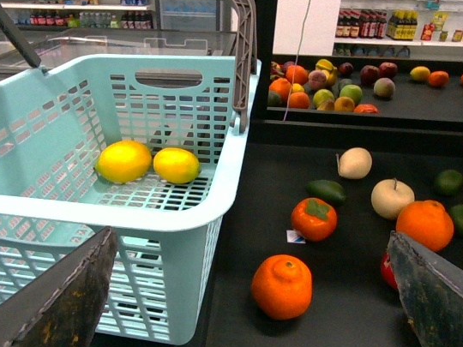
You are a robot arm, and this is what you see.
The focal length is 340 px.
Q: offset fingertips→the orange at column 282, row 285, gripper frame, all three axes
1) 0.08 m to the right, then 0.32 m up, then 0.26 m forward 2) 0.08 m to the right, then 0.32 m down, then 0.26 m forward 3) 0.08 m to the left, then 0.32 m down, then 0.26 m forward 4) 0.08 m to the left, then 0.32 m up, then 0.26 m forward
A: 2) 0.08 m to the right, then 0.32 m down, then 0.26 m forward
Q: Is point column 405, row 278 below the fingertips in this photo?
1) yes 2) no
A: 1) yes
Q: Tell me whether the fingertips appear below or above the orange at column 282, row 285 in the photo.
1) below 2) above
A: 2) above
